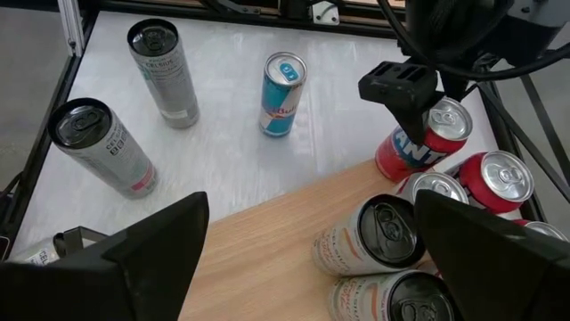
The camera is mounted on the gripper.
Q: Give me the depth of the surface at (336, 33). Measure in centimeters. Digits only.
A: 57.7
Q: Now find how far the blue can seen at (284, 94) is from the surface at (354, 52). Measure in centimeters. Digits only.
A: 28.2
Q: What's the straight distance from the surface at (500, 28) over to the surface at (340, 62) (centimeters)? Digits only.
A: 33.8
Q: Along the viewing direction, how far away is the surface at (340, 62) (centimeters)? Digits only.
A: 54.5
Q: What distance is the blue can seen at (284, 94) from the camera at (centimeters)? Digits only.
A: 35.2
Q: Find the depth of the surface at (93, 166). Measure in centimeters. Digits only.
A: 28.5
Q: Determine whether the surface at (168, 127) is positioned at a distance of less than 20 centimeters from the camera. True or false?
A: False.
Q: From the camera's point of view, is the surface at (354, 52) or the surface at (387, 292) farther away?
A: surface at (354, 52)
